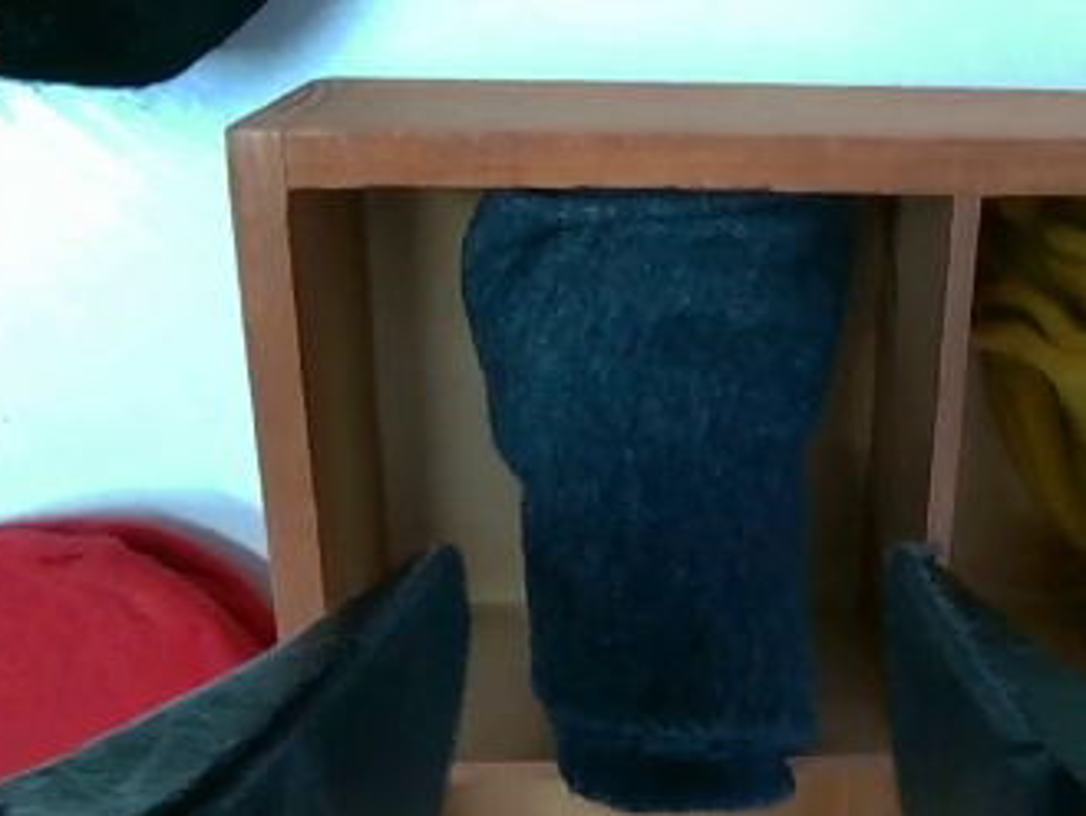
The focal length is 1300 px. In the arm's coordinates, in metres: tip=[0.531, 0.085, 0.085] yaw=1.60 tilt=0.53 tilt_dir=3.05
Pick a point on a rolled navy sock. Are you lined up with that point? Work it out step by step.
Rolled navy sock: pixel (658, 457)
Going straight down, the gripper lands at: (667, 527)
Gap right in the picture ≈ -0.001 m
Gap up in the picture ≈ 0.008 m
Picture right, in the arm's axes = (cos(yaw), sin(yaw)) = (cos(1.60), sin(1.60)) = (-0.029, 1.000)
Picture up, in the arm's axes = (-sin(yaw), cos(yaw)) = (-1.000, -0.029)
Move = gap right * picture right + gap up * picture up = -0.001 * (-0.029, 1.000) + 0.008 * (-1.000, -0.029) = (-0.008, -0.001) m
Target = tip + move = (0.531, 0.085) + (-0.008, -0.001) = (0.523, 0.084) m
Distance to move = sqrt((-0.008)^2 + (-0.001)^2) = 0.008 m
Lined up (within 0.02 m)? 0.008 < 0.02, so yes
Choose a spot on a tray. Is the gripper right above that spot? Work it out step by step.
Tray: pixel (955, 140)
Going straight down, the gripper lands at: (667, 527)
Gap right in the picture ≈ 0.035 m
Gap up in the picture ≈ 0.046 m
Picture right, in the arm's axes = (cos(yaw), sin(yaw)) = (cos(1.60), sin(1.60)) = (-0.029, 1.000)
Picture up, in the arm's axes = (-sin(yaw), cos(yaw)) = (-1.000, -0.029)
Move = gap right * picture right + gap up * picture up = 0.035 * (-0.029, 1.000) + 0.046 * (-1.000, -0.029) = (-0.047, 0.034) m
Target = tip + move = (0.531, 0.085) + (-0.047, 0.034) = (0.484, 0.119) m
Distance to move = sqrt((-0.047)^2 + 0.034^2) = 0.058 m
Lined up (within 0.02 m)? 0.058 >= 0.02, so no
